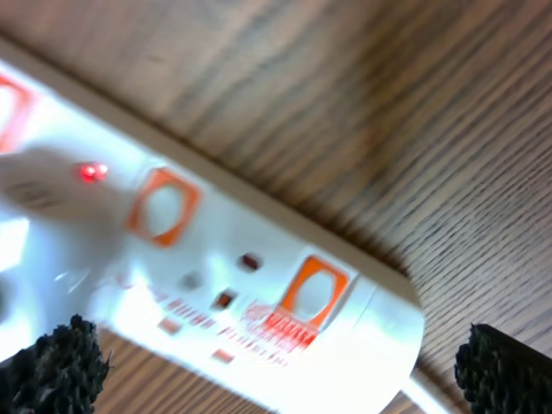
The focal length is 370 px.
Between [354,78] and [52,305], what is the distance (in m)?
0.10

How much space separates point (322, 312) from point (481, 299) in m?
0.07

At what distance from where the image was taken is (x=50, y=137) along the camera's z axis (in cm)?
11.1

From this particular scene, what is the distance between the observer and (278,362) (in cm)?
13.1

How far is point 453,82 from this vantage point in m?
0.11

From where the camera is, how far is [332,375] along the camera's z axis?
0.13 meters

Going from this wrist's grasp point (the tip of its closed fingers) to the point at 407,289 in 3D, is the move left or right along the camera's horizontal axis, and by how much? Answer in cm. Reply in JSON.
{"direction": "right", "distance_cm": 4.4}

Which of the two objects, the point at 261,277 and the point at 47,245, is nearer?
the point at 47,245

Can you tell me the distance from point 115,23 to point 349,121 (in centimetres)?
8.1

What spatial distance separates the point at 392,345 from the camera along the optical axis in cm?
12.5

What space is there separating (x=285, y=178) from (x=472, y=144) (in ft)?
0.21

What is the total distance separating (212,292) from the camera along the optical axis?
0.12m

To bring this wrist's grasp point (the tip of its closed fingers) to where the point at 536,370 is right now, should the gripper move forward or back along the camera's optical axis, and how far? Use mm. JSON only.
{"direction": "back", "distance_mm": 27}

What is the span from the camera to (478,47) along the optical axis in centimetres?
10.9

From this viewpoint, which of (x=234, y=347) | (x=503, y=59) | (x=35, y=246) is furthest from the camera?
(x=234, y=347)

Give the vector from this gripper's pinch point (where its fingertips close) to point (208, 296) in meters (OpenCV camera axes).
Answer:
(-0.025, -0.005, 0.029)

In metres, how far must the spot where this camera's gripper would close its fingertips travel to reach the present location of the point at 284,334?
0.03

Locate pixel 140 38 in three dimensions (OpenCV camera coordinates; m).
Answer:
(-0.043, -0.054, 0.120)

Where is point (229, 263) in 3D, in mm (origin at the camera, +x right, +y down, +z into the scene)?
(-15, 18, 119)

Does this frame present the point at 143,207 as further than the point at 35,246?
Yes

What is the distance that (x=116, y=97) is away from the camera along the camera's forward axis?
0.13m

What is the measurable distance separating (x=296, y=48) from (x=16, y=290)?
9.9cm

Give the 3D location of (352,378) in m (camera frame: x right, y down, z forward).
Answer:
(0.027, 0.060, 0.130)

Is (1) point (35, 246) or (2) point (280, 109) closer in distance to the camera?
(1) point (35, 246)

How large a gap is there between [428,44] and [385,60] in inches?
0.52

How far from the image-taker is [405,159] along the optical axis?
0.410 feet

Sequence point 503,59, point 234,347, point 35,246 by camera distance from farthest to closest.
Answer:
point 234,347
point 503,59
point 35,246
